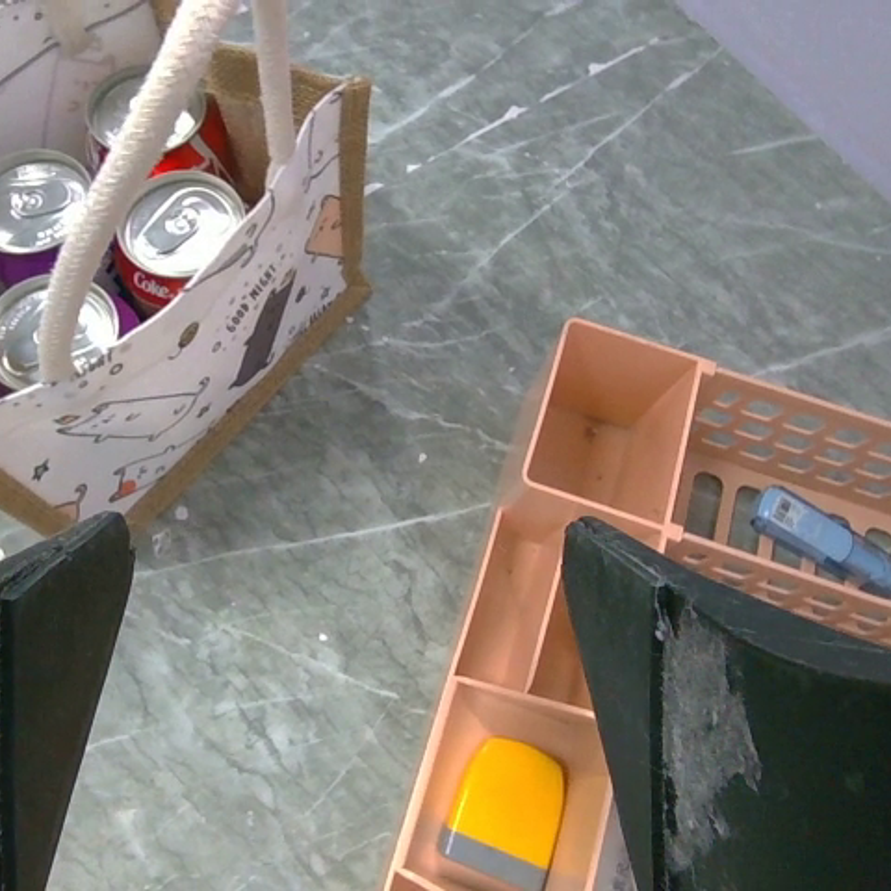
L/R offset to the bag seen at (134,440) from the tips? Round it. I'd say 10 cm left.
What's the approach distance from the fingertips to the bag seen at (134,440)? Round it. 12 cm.
